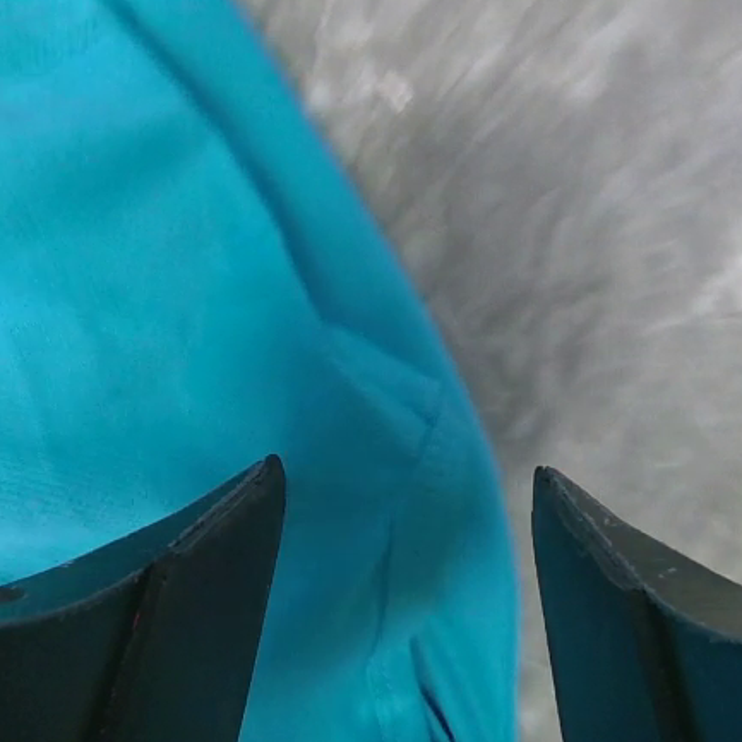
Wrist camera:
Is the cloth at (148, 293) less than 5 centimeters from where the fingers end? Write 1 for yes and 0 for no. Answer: 0
